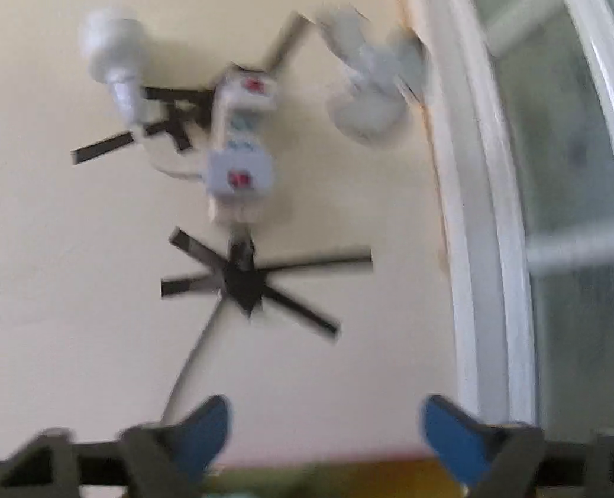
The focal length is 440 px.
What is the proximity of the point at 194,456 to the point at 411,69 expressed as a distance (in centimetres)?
35.3

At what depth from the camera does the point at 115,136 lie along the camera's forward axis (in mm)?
416

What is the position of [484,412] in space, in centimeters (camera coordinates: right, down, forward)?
(19.4, 17.5, 42.8)

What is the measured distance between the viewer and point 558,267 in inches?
14.81

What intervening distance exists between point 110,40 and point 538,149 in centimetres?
43.1

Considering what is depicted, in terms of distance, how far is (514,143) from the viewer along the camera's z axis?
0.434 metres

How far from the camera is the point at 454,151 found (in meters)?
0.468

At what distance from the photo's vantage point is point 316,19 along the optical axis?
0.505 meters

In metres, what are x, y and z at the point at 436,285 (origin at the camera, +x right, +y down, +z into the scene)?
(0.144, 0.039, 0.477)

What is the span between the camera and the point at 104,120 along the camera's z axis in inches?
16.48

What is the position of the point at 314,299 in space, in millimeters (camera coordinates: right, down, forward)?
(7, 51, 441)

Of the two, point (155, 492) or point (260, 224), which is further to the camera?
point (260, 224)

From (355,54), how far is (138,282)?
0.922 ft

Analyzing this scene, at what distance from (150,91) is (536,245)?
1.422 feet

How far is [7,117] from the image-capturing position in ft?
1.280

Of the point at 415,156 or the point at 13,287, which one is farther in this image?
the point at 415,156

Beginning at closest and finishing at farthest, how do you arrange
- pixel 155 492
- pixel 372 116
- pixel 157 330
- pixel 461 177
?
pixel 155 492 < pixel 372 116 < pixel 157 330 < pixel 461 177

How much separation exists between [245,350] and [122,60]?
0.307m

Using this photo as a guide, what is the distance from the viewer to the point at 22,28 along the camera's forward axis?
407 mm

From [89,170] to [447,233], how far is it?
1.275ft

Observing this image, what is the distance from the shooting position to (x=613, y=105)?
254 millimetres

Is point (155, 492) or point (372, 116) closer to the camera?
point (155, 492)

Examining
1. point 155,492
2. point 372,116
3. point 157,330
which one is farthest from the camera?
point 157,330
